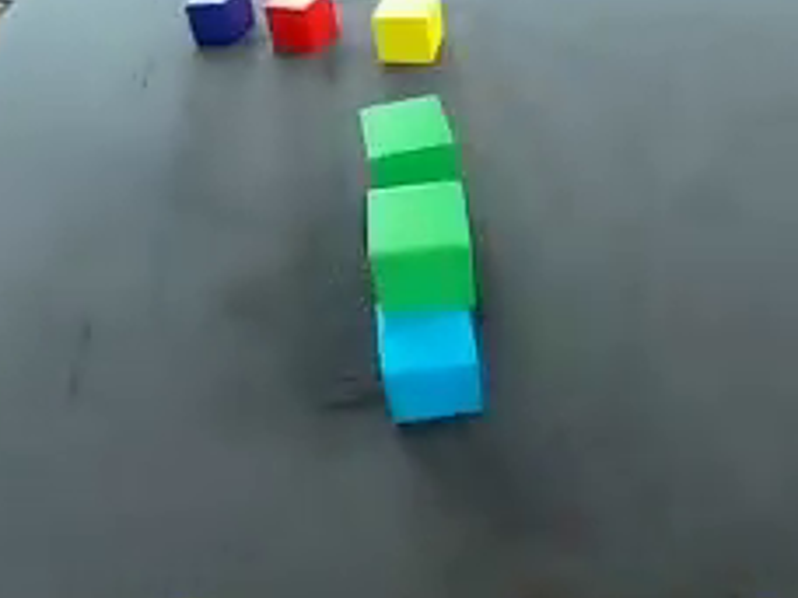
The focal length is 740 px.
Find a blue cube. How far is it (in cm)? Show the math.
Position in the image: (428, 347)
Edge pixels: (430, 312), (430, 421)
Size in the image = 421 - 312 = 109 px
True size ~ 3.6 cm
Distance from the camera = focal length * true size / size in the image = 740 * 3.6 / 109 = 24.4 cm
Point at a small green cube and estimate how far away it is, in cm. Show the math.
Position in the image: (407, 131)
Edge pixels: (365, 151), (454, 135)
Size in the image = sqrt((454 - 365)**2 + (151 - 135)**2) = 90 px
True size ~ 3.1 cm
Distance from the camera = focal length * true size / size in the image = 740 * 3.1 / 90 = 25.5 cm
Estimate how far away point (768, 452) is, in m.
0.235
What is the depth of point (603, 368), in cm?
25.9
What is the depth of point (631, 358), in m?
0.262
